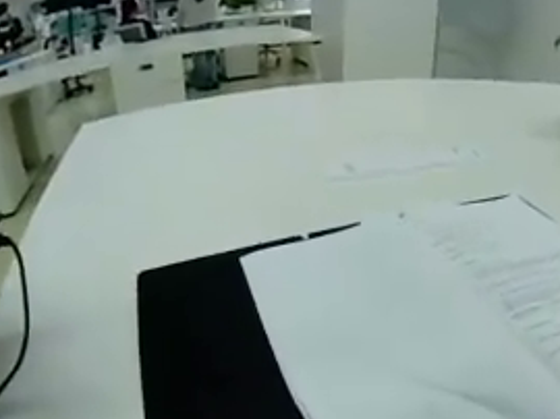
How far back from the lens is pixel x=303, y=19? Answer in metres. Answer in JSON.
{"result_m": 5.2}
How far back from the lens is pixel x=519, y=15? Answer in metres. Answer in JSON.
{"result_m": 2.6}
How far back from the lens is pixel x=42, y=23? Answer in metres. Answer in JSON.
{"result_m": 4.8}
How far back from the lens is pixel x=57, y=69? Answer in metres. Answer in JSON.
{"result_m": 2.4}
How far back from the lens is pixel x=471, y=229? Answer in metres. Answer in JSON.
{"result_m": 0.5}
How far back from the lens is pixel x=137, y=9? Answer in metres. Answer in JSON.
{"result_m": 4.0}
